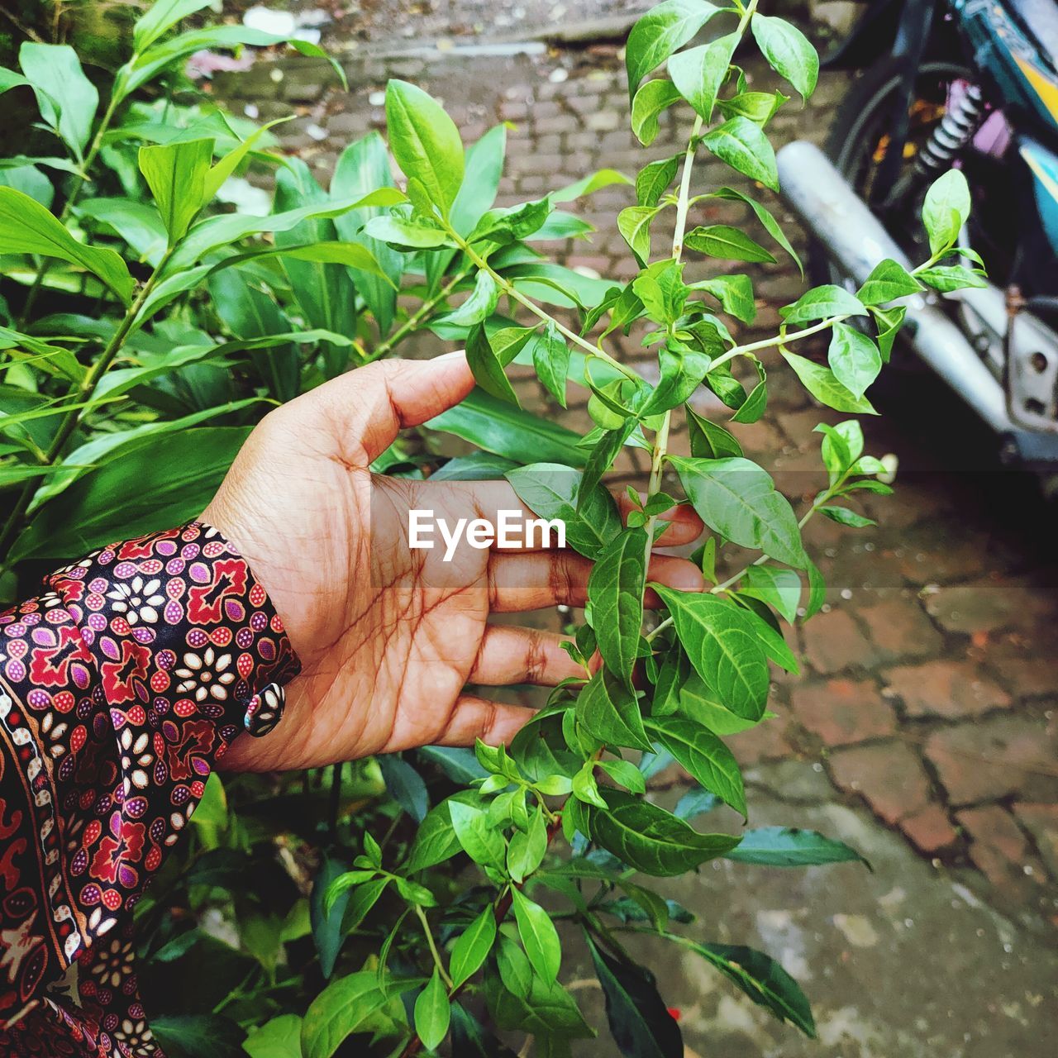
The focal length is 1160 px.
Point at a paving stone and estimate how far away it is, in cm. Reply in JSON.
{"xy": [945, 688], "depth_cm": 153.7}
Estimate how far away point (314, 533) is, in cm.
90.2
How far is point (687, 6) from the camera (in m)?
0.698
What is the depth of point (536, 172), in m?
2.230
